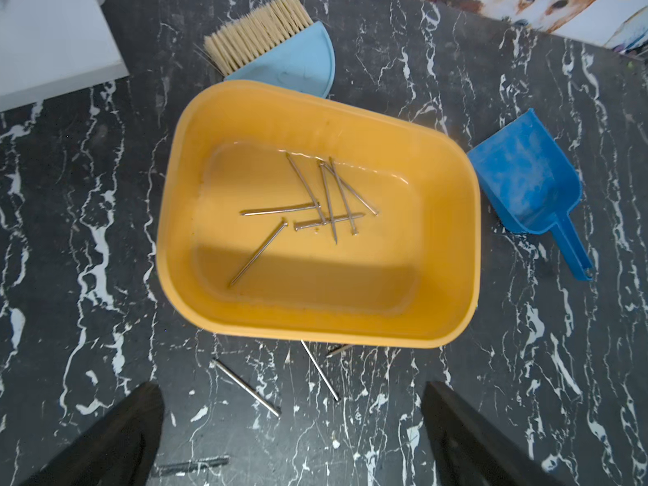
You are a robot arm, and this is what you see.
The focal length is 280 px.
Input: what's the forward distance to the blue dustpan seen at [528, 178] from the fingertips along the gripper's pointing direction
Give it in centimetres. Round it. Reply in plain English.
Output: Along the tool axis, the blue dustpan seen at [528, 178] sits beyond the tool tip by 26 cm.
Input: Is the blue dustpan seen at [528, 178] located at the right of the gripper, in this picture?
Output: Yes
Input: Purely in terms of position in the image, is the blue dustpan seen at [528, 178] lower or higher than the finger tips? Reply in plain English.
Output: In the image, the blue dustpan seen at [528, 178] appears higher than the finger tips.
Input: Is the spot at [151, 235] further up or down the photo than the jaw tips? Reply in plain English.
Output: In the photo, the spot at [151, 235] appears further up.
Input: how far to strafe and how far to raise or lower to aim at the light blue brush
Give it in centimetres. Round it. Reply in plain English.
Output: The alignment correction needed for the light blue brush in the gripper frame is 2 cm left and 12 cm up.
